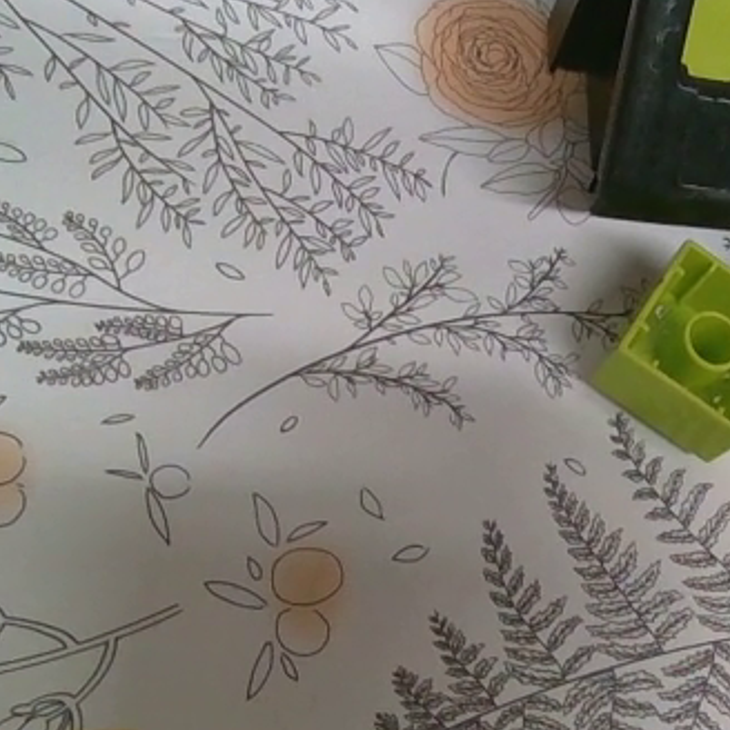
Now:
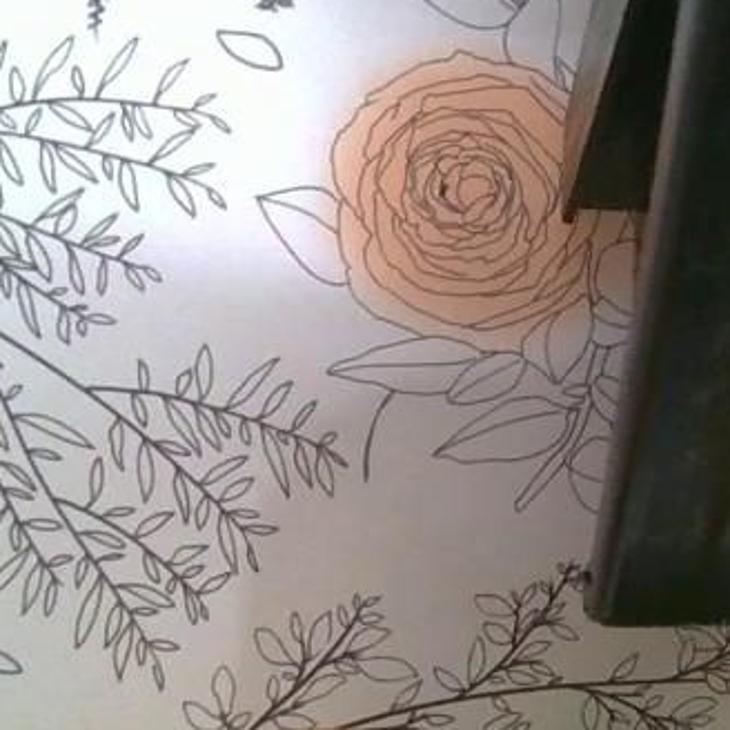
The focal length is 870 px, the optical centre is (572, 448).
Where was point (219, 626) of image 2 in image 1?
[361, 264]
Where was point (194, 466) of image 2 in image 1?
[344, 178]
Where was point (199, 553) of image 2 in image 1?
[348, 224]
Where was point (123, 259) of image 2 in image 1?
[298, 68]
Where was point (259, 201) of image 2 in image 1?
[376, 48]
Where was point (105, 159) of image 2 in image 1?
[286, 16]
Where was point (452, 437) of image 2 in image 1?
[491, 178]
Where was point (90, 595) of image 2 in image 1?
[284, 240]
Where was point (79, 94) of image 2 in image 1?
out of view
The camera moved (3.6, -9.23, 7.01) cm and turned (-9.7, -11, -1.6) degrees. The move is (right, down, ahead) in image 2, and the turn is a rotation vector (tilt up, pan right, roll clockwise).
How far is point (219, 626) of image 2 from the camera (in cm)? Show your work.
Same point in image 1: (361, 264)
Lens distortion: small
Corrected for the turn = (361, 264) rotated by (9.7, 11, 1.6) degrees = (533, 106)
Parallax in y = 106 − 626 = -520 px
Pixels from centre = 106 − 448 = -342 px
Depth = (focal length × move down − pixels from centre × move ahead) ÷ parallax = (870 × (-9.23) − (-342) × 7.01) ÷ (-520) = (-8030.1 − (-2397.42)) ÷ (-520) = -5632.68 ÷ (-520) = 10.8 cm
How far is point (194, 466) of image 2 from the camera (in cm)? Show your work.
Same point in image 1: (344, 178)
Lens distortion: small
Corrected for the turn = (344, 178) rotated by (9.7, 11, 1.6) degrees = (517, 13)
Parallax in y = 13 − 466 = -453 px
Pixels from centre = 13 − 448 = -435 px
Depth = (focal length × move down − pixels from centre × move ahead) ÷ parallax = (870 × (-9.23) − (-435) × 7.01) ÷ (-453) = (-8030.1 − (-3049.35)) ÷ (-453) = -4980.75 ÷ (-453) = 11.0 cm
